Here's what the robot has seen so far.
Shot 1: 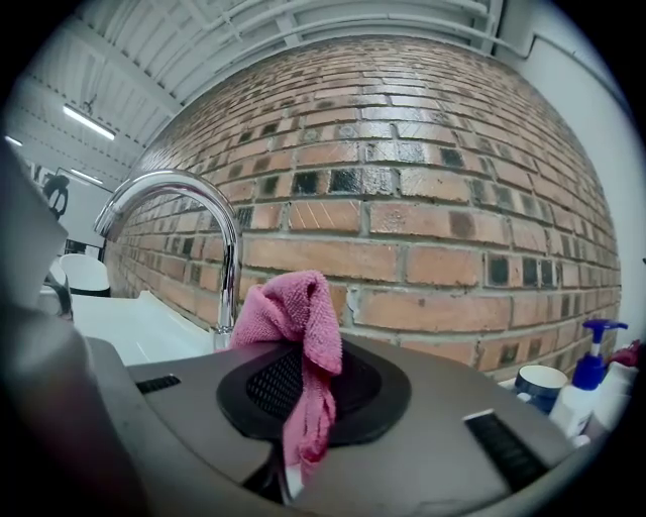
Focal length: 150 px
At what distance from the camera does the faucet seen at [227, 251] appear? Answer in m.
Roughly 0.157 m from the viewpoint.
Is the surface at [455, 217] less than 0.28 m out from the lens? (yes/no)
Yes.
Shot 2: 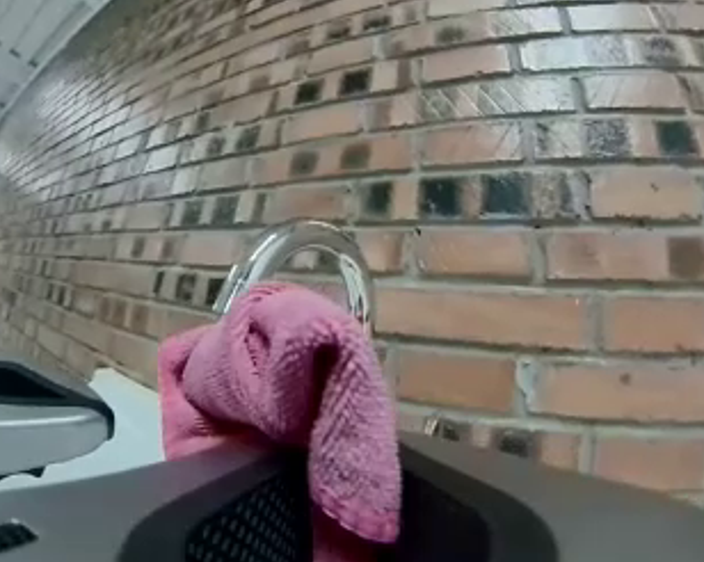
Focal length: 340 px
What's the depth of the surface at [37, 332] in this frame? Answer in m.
Depth: 0.757 m.
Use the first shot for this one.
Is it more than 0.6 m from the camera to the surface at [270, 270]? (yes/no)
No.
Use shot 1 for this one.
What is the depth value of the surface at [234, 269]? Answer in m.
The depth is 0.160 m.
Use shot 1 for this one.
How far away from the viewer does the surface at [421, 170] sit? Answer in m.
Close to 0.193 m.
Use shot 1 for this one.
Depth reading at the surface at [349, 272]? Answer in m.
Roughly 0.199 m.
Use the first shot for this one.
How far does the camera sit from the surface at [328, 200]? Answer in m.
That's 0.225 m.
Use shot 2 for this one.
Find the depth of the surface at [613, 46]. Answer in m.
Its depth is about 0.288 m.
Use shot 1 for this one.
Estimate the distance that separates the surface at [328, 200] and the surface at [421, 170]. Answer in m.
0.157 m or so.
